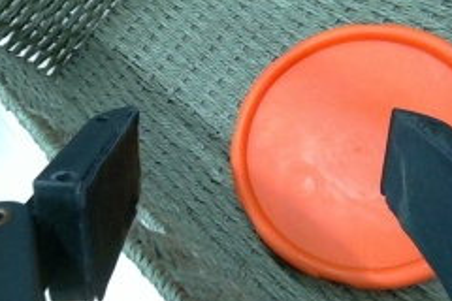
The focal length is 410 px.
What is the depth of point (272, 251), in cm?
24.3
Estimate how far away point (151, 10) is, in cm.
36.1
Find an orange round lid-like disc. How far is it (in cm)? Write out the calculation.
Pixel: (364, 70)
Edges: (287, 260), (441, 40)
Apparent size = sqrt((441 - 287)^2 + (260 - 40)^2) = 269 px
True size ≈ 15.1 cm
Distance from the camera = focal length * true size / apparent size = 410 * 15.1 / 269 = 23.0 cm
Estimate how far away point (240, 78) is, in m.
0.300
